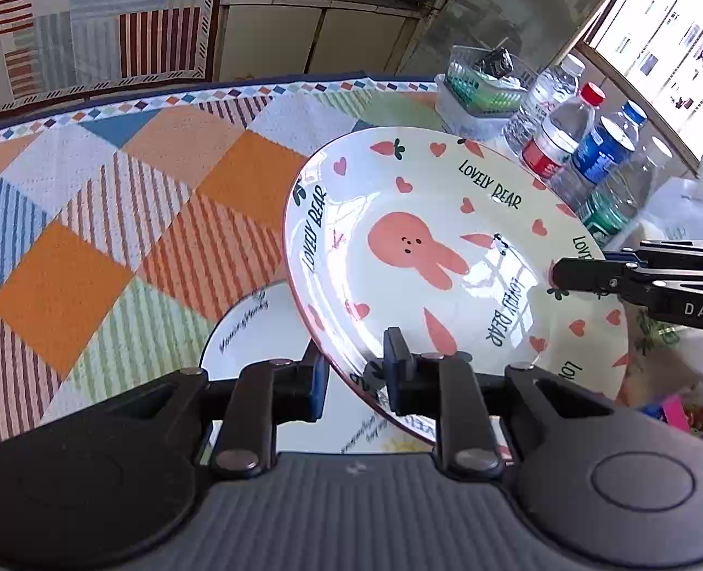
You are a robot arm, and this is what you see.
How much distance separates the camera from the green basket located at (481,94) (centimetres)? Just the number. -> 52.5
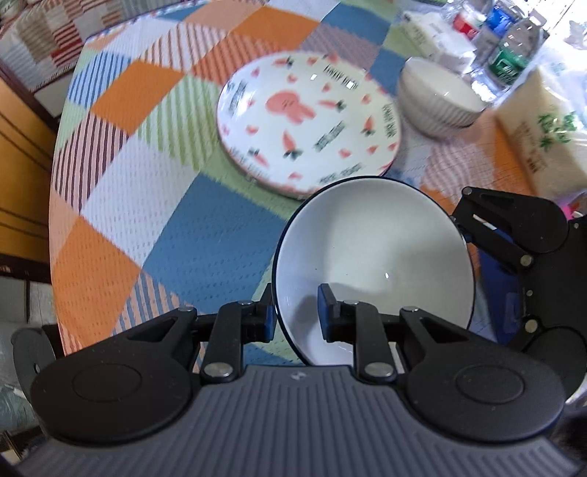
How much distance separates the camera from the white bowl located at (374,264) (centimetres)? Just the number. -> 17.5
